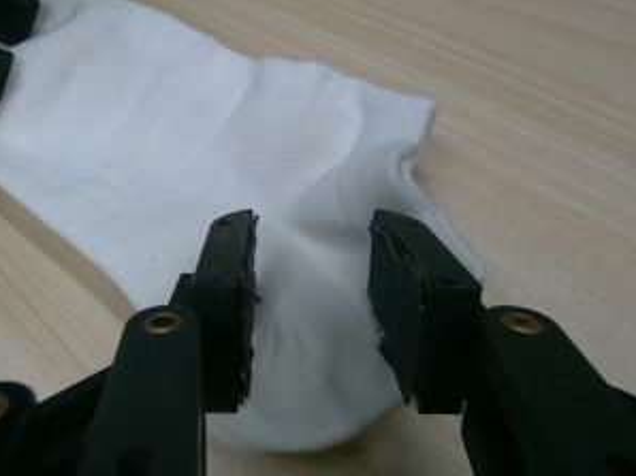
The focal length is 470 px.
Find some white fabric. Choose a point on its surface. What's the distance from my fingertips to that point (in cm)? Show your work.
Where the fingertips would meet: pixel (309, 246), depth ≈ 11.2 cm
White fabric: pixel (152, 131), depth ≈ 13.4 cm
Forward = object depth − fingertip depth = 13.4 − 11.2 = 2.2 cm
Right of the fingertips ≈ -4.4 cm
Down from the fingertips ≈ -3.2 cm
Distance = √(forward² + right² + down²) = √(2.2² + (-4.4)² + (-3.2)²) = 5.9 cm
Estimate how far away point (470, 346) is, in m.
0.069
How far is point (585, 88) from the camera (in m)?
0.137
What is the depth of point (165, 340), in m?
0.063
